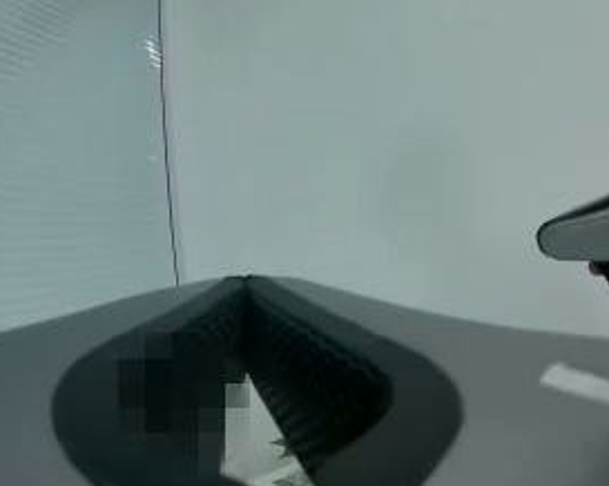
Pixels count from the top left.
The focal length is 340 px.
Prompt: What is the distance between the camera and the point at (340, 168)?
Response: 98.6 centimetres

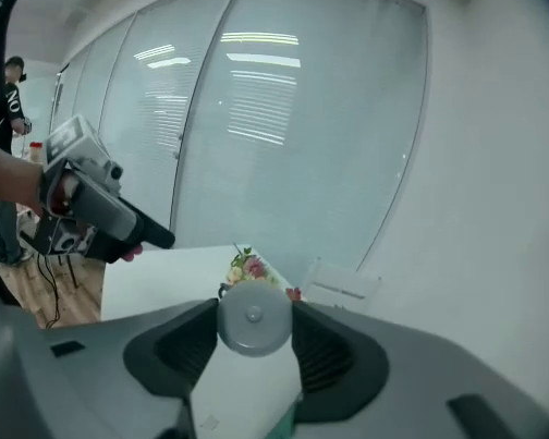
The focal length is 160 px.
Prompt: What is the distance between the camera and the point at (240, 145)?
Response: 71.7 centimetres

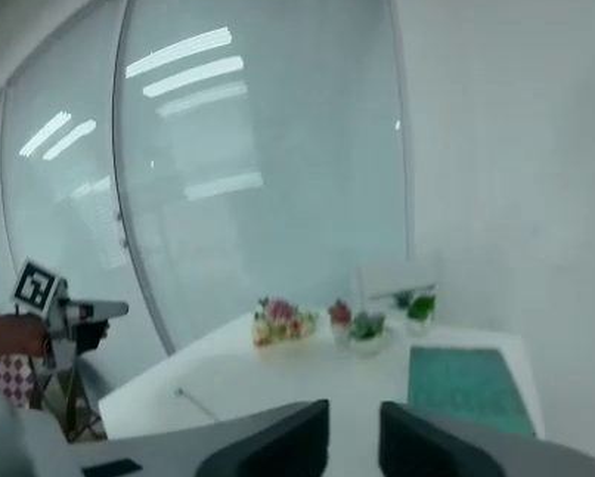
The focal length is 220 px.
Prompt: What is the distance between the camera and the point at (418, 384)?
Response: 24.4 centimetres

